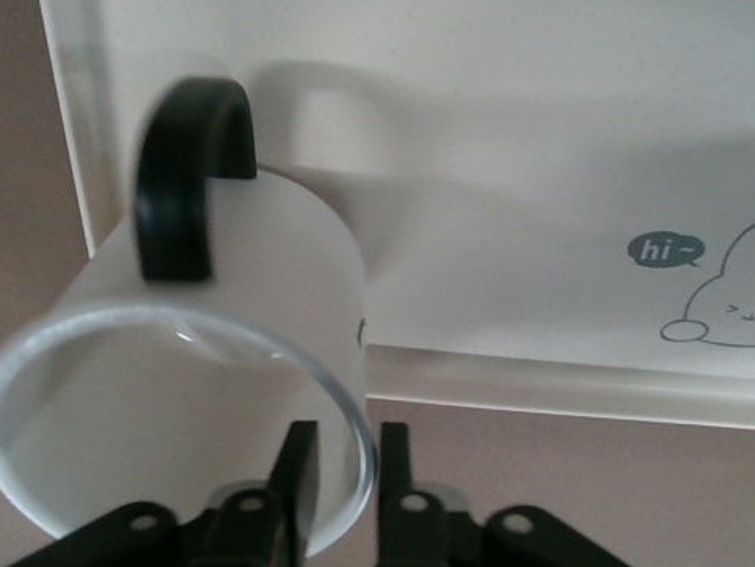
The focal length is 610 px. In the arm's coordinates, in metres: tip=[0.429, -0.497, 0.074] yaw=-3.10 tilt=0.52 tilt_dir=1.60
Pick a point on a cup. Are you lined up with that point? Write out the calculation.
Cup: pixel (201, 385)
Spot straight below the gripper: (346, 478)
Offset right in the picture: about -0.052 m
Offset up in the picture: about -0.010 m, after correcting for the viewing angle (in raw pixels, the point is above the landing spot)
Picture right, in the arm's axes = (cos(yaw), sin(yaw)) = (cos(-3.10), sin(-3.10)) = (-0.999, -0.042)
Picture up, in the arm's axes = (-sin(yaw), cos(yaw)) = (0.042, -0.999)
Move = offset right * picture right + offset up * picture up = -0.052 * (-0.999, -0.042) + (-0.010) * (0.042, -0.999) = (0.052, 0.012) m
New position = tip + move = (0.429, -0.497) + (0.052, 0.012) = (0.481, -0.485) m
Length of the move = sqrt(0.052^2 + 0.012^2) = 0.053 m
Lined up (within 0.02 m)? 0.053 >= 0.02, so no
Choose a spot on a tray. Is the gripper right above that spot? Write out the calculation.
Tray: pixel (584, 102)
Spot straight below the gripper: (346, 478)
Offset right in the picture: about 0.072 m
Offset up in the picture: about 0.075 m
Picture right, in the arm's axes = (cos(yaw), sin(yaw)) = (cos(-3.10), sin(-3.10)) = (-0.999, -0.042)
Picture up, in the arm's axes = (-sin(yaw), cos(yaw)) = (0.042, -0.999)
Move = offset right * picture right + offset up * picture up = 0.072 * (-0.999, -0.042) + 0.075 * (0.042, -0.999) = (-0.069, -0.078) m
New position = tip + move = (0.429, -0.497) + (-0.069, -0.078) = (0.360, -0.575) m
Length of the move = sqrt((-0.069)^2 + (-0.078)^2) = 0.104 m
Lined up (within 0.02 m)? 0.104 >= 0.02, so no
